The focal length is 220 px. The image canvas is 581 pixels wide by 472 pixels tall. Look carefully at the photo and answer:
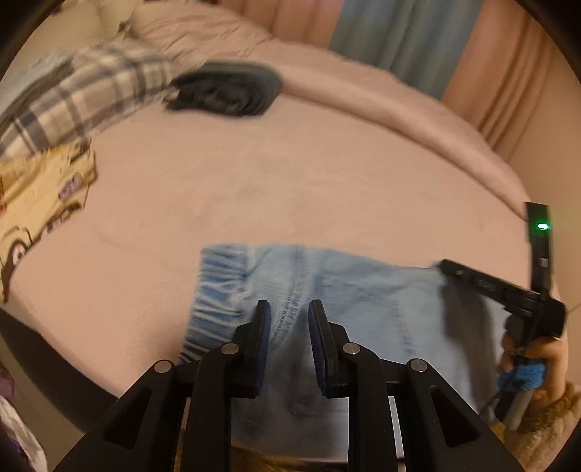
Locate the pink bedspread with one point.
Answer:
(290,174)

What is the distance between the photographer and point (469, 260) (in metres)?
0.272

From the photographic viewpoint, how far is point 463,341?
0.173m

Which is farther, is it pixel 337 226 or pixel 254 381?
pixel 337 226

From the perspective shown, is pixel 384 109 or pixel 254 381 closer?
pixel 254 381

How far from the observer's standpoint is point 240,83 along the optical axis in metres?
0.320

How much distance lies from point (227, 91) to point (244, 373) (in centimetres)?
42.1

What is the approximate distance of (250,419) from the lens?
0.104 meters

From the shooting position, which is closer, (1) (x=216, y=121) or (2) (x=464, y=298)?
(2) (x=464, y=298)

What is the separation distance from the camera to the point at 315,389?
12.1cm

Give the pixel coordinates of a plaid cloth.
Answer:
(80, 97)

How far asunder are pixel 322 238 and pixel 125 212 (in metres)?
0.214

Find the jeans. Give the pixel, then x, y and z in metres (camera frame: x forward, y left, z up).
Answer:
(356,290), at (0.170, -0.052, -0.034)

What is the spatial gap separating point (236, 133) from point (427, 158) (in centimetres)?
46.7

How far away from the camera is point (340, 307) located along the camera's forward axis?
0.520 ft

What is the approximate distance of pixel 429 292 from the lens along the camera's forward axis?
0.196 m

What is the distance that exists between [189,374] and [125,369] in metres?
0.109

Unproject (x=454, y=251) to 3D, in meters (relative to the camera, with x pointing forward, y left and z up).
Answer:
(0.273, -0.248, -0.005)

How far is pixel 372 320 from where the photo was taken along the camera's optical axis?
162mm

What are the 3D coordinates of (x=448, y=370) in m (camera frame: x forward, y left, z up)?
(0.152, -0.153, -0.119)
